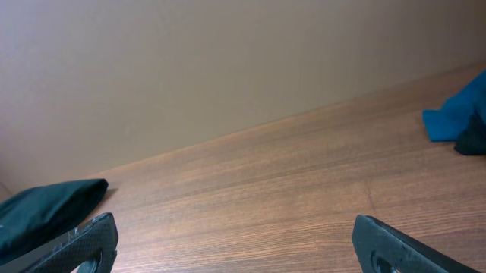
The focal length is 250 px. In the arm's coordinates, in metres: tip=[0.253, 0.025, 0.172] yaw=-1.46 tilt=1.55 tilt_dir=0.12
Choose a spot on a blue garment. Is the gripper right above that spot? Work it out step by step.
Blue garment: pixel (446, 121)
Where the gripper would land: below the picture
Gap right in the picture ~ 0.270 m
Gap up in the picture ~ 0.276 m
Picture right, in the arm's axes = (cos(yaw), sin(yaw)) = (cos(-1.46), sin(-1.46)) = (0.111, -0.994)
Picture up, in the arm's axes = (-sin(yaw), cos(yaw)) = (0.994, 0.111)
Move = gap right * picture right + gap up * picture up = 0.270 * (0.111, -0.994) + 0.276 * (0.994, 0.111) = (0.304, -0.238) m
New position = tip + move = (0.253, 0.025) + (0.304, -0.238) = (0.557, -0.213) m
Distance to move = sqrt(0.304**2 + (-0.238)**2) = 0.386 m
Lined up (within 0.02 m)? 0.386 >= 0.02, so no
